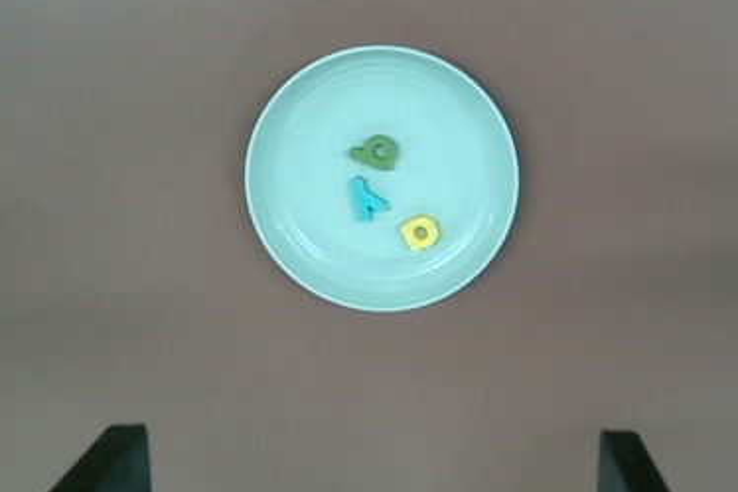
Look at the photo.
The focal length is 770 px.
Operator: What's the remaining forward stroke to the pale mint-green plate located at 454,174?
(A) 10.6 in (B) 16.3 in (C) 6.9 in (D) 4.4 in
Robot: B
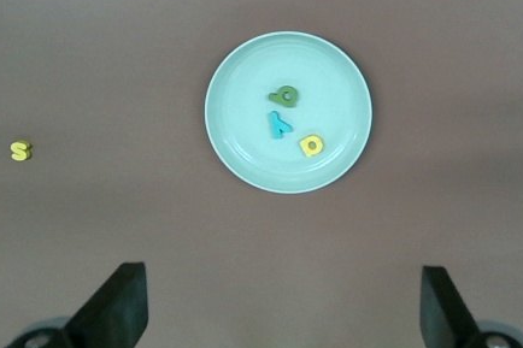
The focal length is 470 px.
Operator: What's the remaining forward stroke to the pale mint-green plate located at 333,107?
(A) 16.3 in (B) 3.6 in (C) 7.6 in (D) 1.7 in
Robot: A
